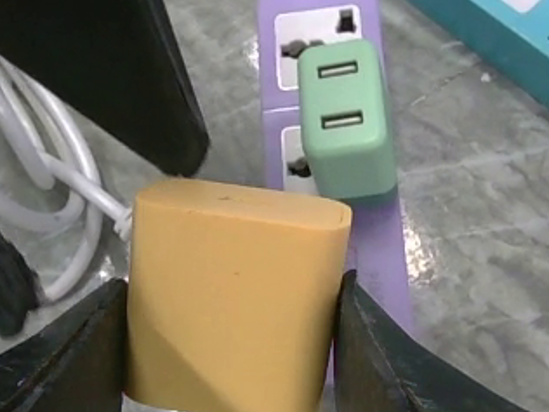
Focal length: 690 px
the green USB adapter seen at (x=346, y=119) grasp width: 2.6 cm
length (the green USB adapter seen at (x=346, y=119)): 5.0 cm
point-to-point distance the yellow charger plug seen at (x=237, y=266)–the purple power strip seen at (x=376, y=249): 12.3 cm
